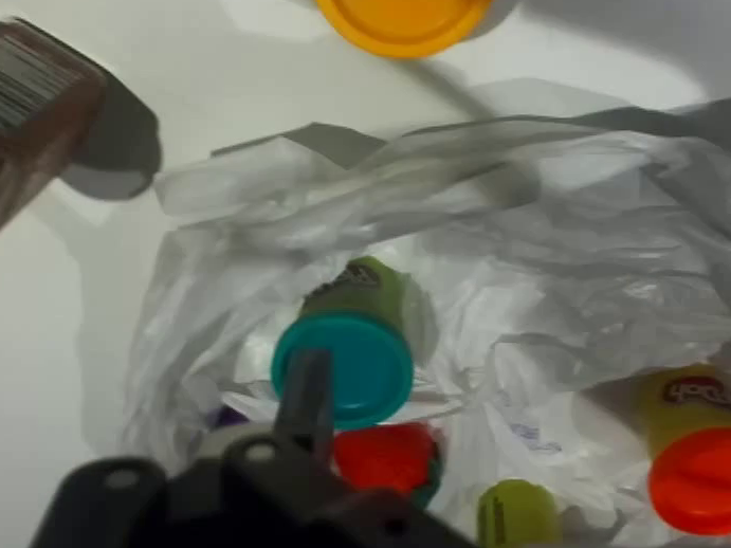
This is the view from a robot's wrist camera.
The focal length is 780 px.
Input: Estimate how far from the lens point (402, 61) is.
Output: Point (402, 61) sits about 27.0 centimetres away.
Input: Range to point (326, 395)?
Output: Approximately 13.8 centimetres.
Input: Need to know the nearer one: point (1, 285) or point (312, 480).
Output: Point (312, 480) is closest.
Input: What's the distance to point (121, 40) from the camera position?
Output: I'd estimate 27.5 centimetres.
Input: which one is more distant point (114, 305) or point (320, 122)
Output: The farther one is point (114, 305).
